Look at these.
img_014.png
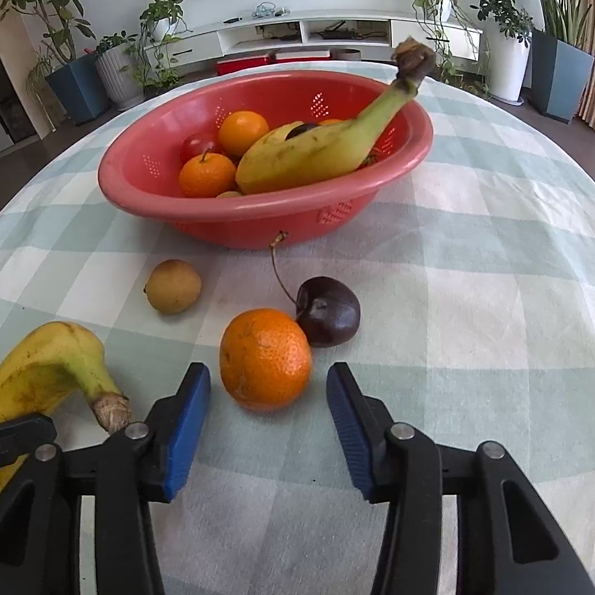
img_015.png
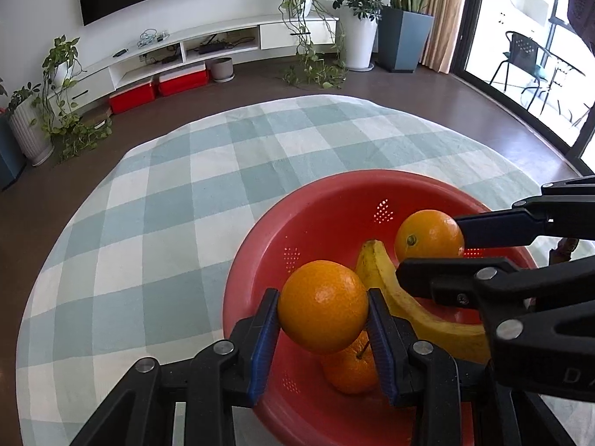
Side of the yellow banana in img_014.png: left.
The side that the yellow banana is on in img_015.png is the right.
